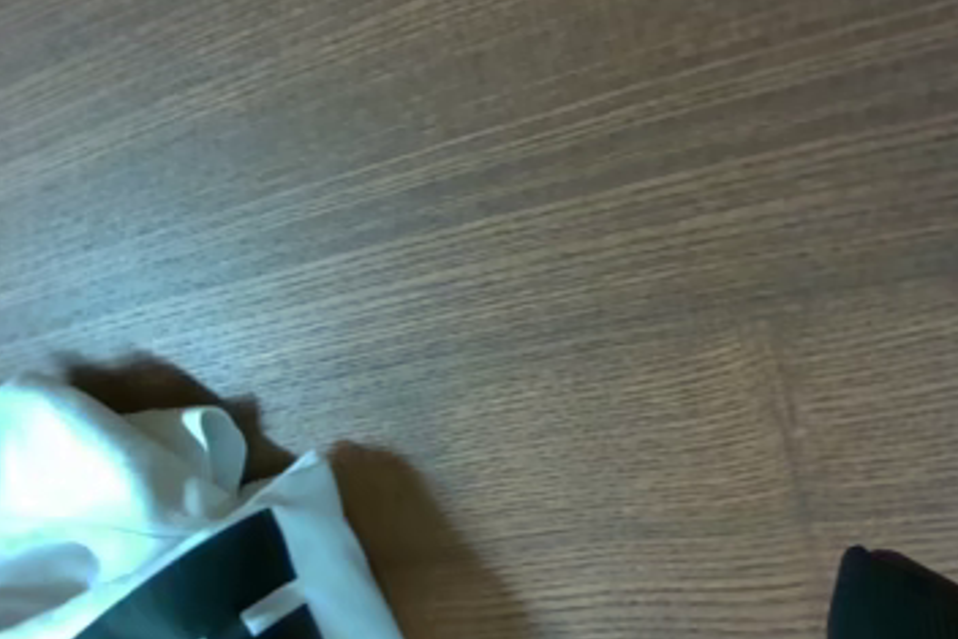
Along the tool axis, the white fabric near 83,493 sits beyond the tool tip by 14.8 cm.
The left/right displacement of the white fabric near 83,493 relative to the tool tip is 10.9 cm to the left.
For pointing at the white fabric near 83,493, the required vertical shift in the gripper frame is down.
